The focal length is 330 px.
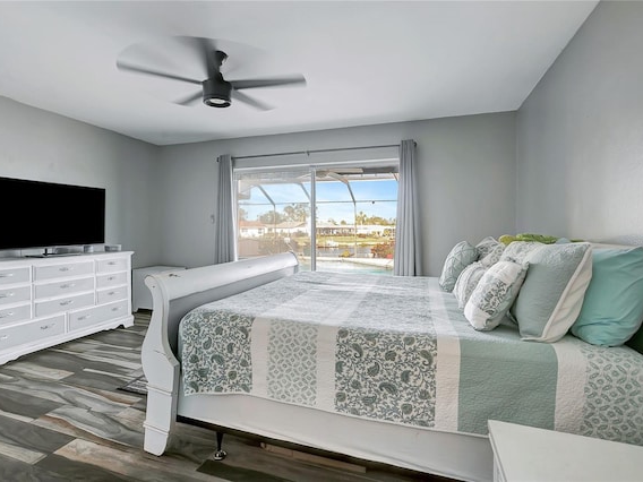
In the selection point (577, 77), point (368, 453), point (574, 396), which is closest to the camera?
point (574, 396)

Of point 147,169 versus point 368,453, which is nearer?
point 368,453

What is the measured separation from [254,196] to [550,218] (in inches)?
147

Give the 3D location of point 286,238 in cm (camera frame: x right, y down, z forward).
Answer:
(-53, -4, 495)

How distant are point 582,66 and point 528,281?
5.53 ft

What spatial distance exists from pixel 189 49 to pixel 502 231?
3.69 metres

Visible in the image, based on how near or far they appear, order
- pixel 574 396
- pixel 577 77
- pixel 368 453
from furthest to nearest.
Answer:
pixel 577 77 → pixel 368 453 → pixel 574 396

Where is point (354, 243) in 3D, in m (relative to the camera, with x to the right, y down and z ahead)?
(0.48, 0.04, 4.80)

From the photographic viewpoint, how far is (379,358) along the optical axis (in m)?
1.46

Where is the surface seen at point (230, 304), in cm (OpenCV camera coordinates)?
(-53, 37, 190)

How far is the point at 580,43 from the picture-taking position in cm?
226

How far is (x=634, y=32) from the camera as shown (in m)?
1.68

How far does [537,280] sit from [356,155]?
10.6 feet

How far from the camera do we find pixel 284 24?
2.17 m

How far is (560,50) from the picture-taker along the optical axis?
8.31 ft

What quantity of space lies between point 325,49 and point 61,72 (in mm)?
2285

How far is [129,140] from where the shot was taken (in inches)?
188

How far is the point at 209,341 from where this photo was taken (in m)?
1.69

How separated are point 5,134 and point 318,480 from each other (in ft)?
14.1

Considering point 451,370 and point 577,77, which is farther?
point 577,77

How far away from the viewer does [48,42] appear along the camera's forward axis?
7.59 feet

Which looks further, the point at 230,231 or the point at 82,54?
the point at 230,231

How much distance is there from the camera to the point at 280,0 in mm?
1936
